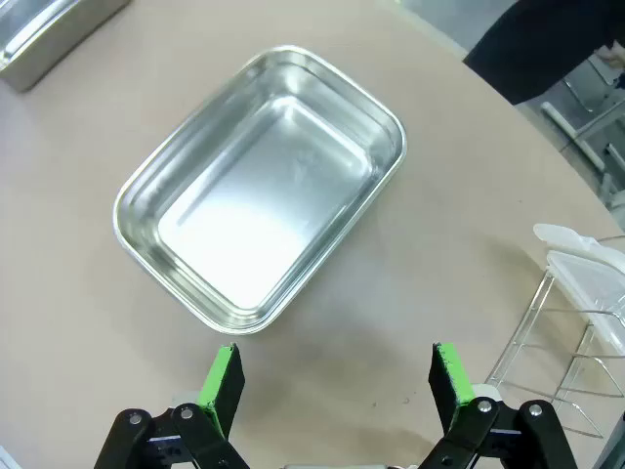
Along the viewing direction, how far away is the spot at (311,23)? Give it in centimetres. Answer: The camera is 30.4 centimetres from the spot at (311,23).
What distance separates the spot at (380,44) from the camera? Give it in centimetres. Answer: It's 30.8 centimetres away.
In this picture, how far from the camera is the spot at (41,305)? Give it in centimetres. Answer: Depth: 23.5 centimetres.
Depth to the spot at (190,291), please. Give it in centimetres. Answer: 23.5 centimetres, roughly.
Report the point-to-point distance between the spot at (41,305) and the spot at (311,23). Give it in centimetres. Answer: Roughly 36.0 centimetres in a straight line.
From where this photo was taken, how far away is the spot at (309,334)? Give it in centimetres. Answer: 25.7 centimetres or so.
